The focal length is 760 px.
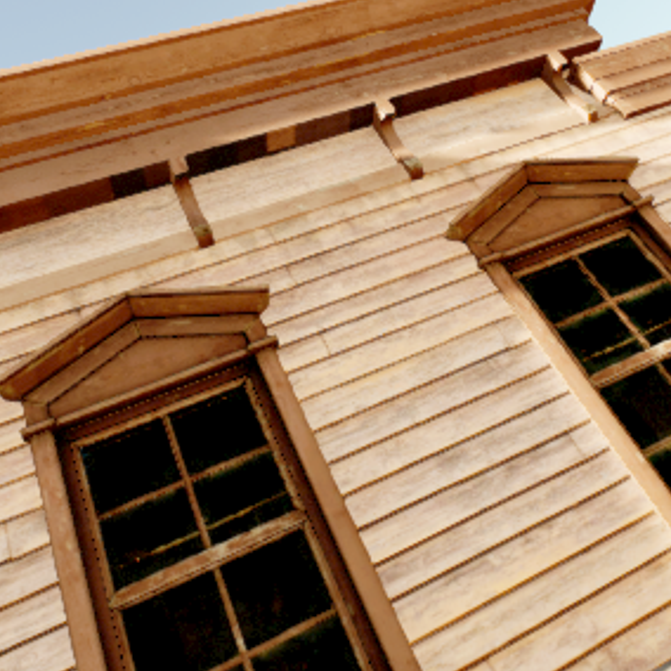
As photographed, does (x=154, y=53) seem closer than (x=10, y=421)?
No

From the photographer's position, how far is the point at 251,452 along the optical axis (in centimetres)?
388

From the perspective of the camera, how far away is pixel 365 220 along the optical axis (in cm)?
454

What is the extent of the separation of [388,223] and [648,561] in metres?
2.15

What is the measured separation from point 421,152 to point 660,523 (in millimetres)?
2485

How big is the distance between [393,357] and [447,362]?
0.94 feet

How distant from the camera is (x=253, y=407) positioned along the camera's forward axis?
13.1 ft

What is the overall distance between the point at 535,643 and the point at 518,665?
11 cm

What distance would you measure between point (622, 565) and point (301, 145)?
9.56 ft

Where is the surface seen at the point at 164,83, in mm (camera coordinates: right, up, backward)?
(-1073, 1579, -4491)

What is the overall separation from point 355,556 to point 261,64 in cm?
295

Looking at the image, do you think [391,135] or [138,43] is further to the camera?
[391,135]

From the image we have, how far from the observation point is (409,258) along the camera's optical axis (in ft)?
14.5

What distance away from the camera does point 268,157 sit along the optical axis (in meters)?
4.75

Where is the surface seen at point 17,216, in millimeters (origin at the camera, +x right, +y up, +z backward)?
(-1823, 702, -4264)

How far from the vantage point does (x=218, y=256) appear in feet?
14.2

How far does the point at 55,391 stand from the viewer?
3850 millimetres

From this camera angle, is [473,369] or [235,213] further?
[235,213]

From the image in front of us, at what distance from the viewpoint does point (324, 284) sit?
4.29 metres

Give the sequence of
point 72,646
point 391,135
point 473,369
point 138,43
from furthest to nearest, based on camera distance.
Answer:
point 391,135
point 138,43
point 473,369
point 72,646

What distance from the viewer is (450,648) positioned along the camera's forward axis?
3.46 meters

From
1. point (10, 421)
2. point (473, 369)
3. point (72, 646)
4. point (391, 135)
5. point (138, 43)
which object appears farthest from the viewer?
point (391, 135)

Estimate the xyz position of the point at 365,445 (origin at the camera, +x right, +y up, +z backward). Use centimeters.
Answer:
(14, -48, -385)
